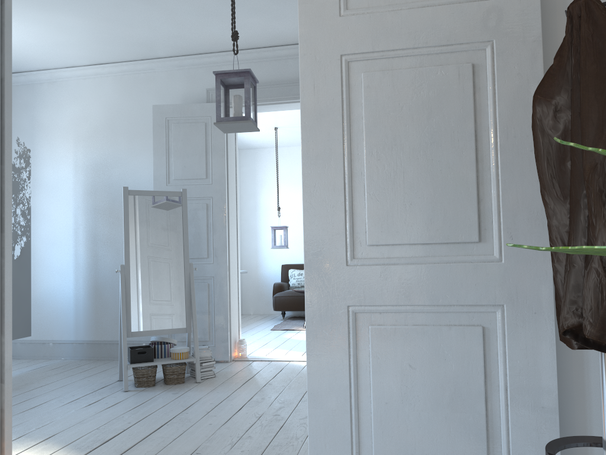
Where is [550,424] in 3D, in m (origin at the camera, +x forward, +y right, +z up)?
(1.37, 0.64, -0.49)

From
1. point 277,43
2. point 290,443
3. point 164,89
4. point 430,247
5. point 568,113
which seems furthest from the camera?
point 164,89

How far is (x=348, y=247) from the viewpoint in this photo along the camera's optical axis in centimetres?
149

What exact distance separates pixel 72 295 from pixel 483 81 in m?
4.67

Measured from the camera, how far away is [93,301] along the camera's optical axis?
5.04 m

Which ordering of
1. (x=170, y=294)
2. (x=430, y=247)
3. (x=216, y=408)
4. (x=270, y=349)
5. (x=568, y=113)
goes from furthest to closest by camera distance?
(x=270, y=349) > (x=170, y=294) > (x=216, y=408) > (x=430, y=247) > (x=568, y=113)

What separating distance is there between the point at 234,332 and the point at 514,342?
12.1ft

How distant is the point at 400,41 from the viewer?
1479mm

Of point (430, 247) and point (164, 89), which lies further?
point (164, 89)

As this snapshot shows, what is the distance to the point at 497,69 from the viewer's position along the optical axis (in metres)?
1.43

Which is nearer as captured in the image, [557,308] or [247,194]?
[557,308]

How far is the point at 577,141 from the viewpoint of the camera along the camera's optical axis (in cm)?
107

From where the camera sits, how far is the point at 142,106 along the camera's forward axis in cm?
502

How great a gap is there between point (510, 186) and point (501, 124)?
17 cm

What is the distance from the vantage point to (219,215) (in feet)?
15.5

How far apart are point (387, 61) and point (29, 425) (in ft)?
9.25

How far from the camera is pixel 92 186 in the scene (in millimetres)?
5092

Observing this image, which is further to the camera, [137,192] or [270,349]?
[270,349]

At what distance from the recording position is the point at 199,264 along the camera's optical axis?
15.5ft

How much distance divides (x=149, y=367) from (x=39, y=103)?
2980 millimetres

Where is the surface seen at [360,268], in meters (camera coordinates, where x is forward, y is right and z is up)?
(1.48, 0.16, -0.09)

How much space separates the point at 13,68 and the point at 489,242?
5.19 meters

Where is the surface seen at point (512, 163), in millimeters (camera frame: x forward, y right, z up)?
(1410, 562, 197)
